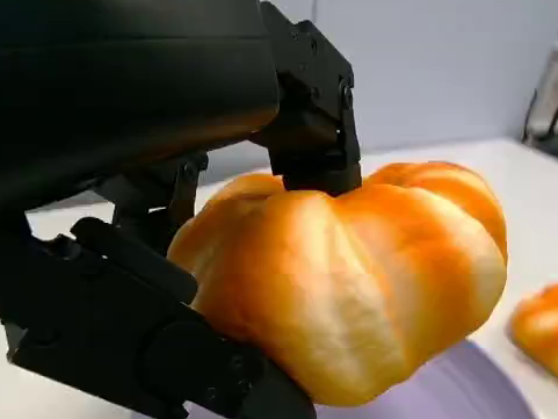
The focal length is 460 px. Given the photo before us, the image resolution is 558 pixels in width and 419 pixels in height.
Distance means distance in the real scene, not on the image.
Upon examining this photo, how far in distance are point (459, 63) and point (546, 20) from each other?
0.141 metres

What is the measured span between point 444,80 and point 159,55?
585mm

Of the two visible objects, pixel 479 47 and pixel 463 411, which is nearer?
pixel 463 411

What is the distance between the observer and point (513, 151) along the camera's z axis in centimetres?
64.4

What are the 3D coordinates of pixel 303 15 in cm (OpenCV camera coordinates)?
(2.5, -19.6, 47.3)

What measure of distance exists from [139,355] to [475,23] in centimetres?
60.1

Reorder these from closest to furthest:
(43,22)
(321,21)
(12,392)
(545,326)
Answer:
(43,22), (12,392), (545,326), (321,21)

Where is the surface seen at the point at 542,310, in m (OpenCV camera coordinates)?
(0.179, 0.069, 0.302)

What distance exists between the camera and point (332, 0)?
0.478 meters

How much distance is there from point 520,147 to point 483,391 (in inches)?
20.01

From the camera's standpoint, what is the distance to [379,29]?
1.692 ft

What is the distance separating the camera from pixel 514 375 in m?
0.282

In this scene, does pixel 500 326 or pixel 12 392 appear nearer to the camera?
pixel 12 392

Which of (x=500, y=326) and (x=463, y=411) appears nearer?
(x=463, y=411)

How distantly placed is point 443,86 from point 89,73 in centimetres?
59.6

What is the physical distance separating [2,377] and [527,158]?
0.642m

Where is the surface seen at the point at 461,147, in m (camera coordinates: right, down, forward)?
(0.254, -0.086, 0.638)

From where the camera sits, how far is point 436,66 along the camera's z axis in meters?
0.571

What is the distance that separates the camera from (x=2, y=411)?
234mm

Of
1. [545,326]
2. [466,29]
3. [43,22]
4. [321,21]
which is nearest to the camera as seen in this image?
[43,22]

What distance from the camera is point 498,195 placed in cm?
51.4

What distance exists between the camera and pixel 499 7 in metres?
0.564

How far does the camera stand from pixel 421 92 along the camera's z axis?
1.904ft
